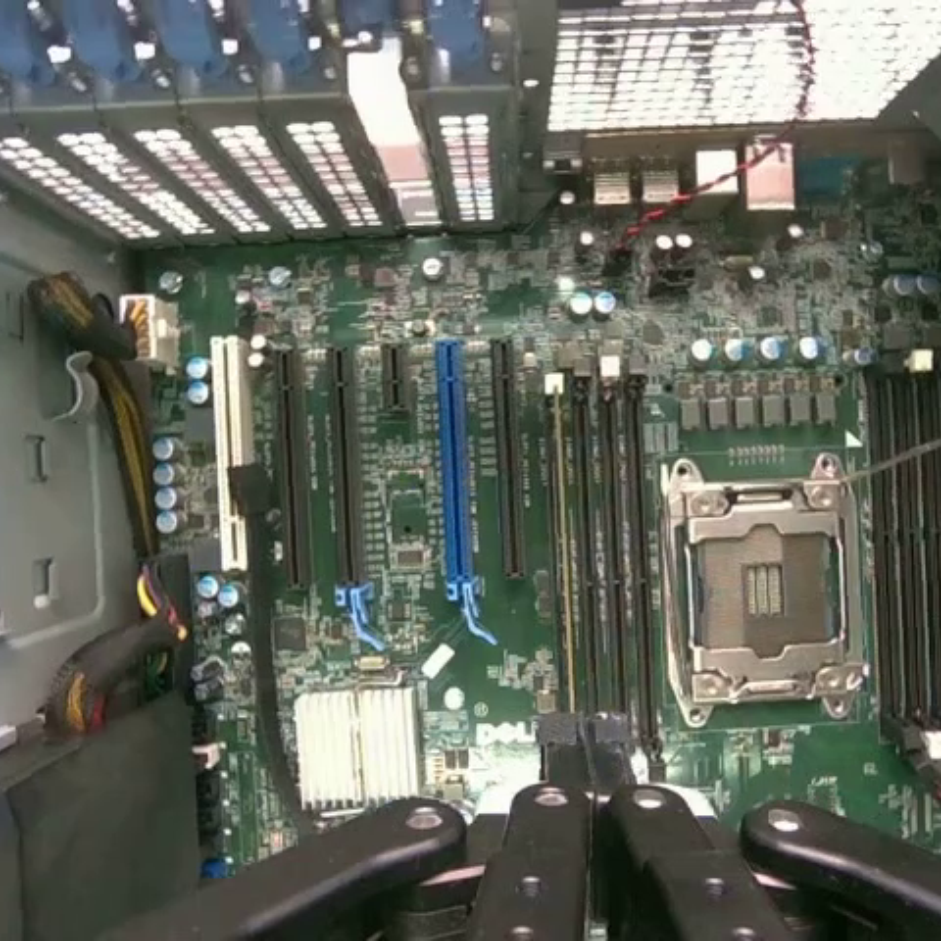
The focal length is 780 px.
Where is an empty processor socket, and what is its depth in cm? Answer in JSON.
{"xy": [765, 589], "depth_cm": 29.6}
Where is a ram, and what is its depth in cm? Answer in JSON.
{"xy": [561, 547], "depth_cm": 29.4}
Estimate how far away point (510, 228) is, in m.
0.295
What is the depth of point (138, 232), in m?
0.274
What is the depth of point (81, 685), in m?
0.224
